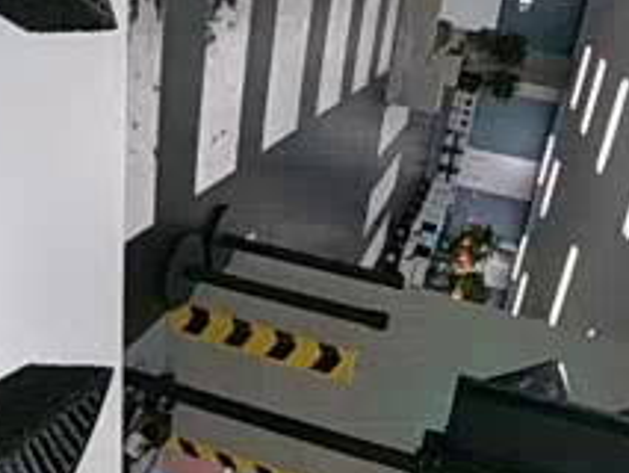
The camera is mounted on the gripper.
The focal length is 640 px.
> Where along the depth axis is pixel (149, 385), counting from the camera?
1.86 meters
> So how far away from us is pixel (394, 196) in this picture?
9.21 meters
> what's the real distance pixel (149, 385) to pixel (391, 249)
7.87 meters
